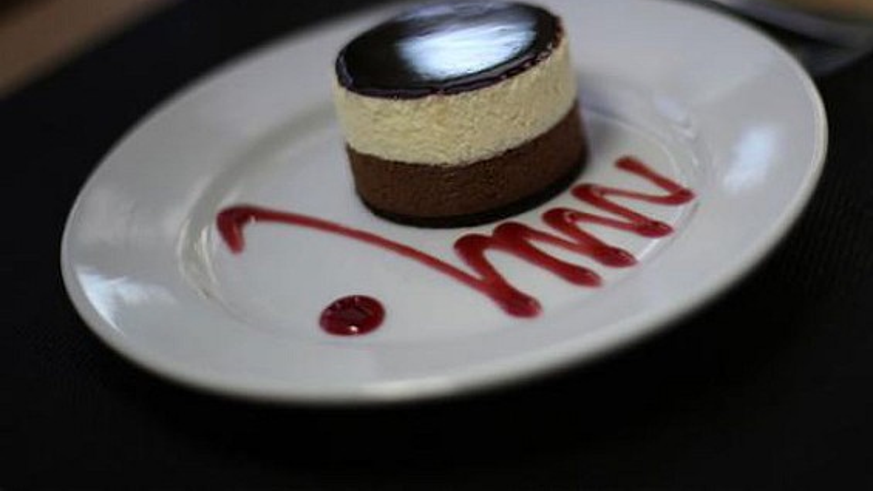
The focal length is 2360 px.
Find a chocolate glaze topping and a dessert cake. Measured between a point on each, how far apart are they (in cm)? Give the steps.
Chocolate glaze topping: at (447, 48), depth ≈ 70.4 cm
Dessert cake: at (461, 113), depth ≈ 68.4 cm
Offset in the image plane ≈ 2.0 cm
Depth offset = 70.4 − 68.4 = 2.0 cm
Total distance = √(offset in the image plane² + depth offset²) = √(2.0² + 2.0²) = 2.8 cm
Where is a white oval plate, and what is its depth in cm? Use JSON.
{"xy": [433, 321], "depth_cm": 65.1}
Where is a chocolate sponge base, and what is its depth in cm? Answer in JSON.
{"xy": [475, 181], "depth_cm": 69.5}
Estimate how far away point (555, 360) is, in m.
0.590
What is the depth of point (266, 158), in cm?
75.4
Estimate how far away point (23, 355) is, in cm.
66.8
